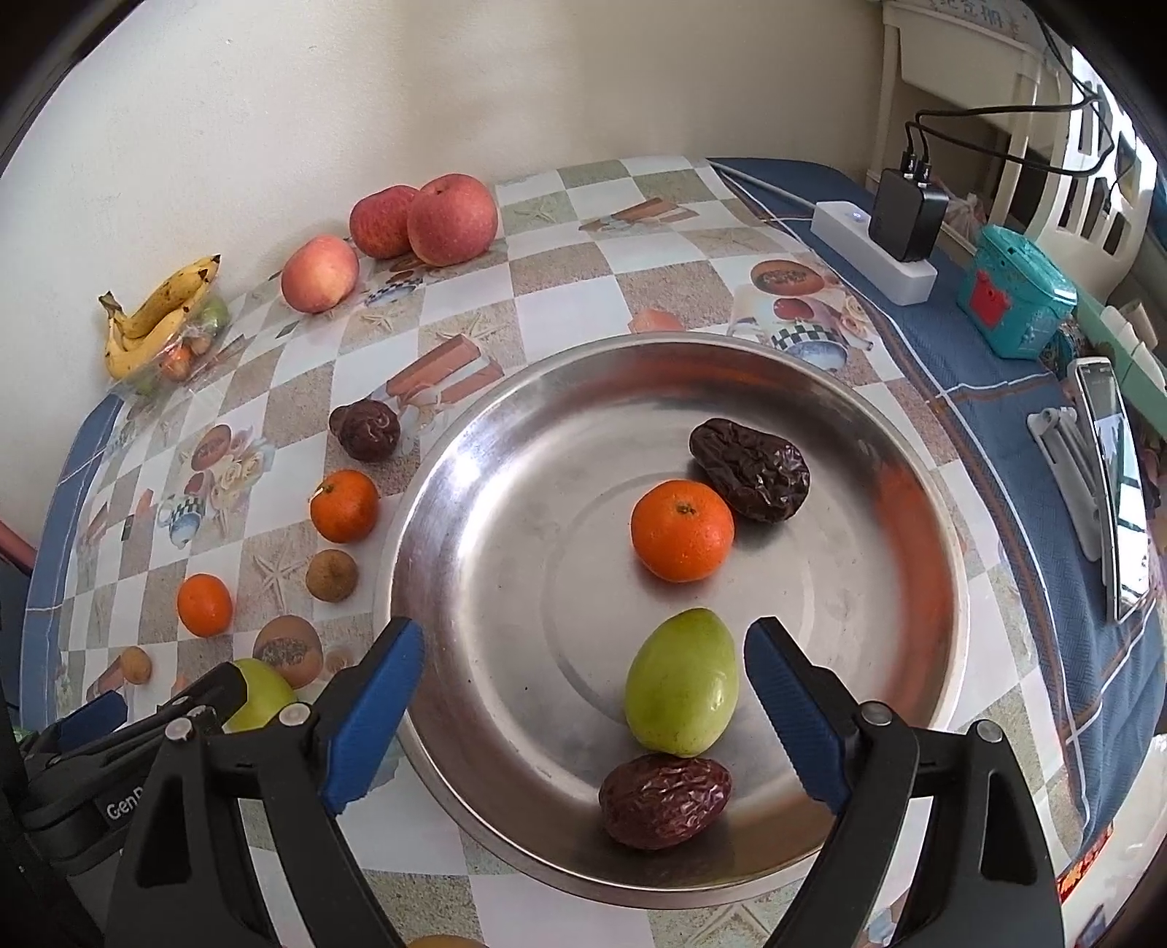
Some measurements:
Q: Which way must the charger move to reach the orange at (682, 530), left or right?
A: left
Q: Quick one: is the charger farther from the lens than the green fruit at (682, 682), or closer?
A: farther
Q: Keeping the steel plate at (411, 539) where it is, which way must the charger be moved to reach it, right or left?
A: left
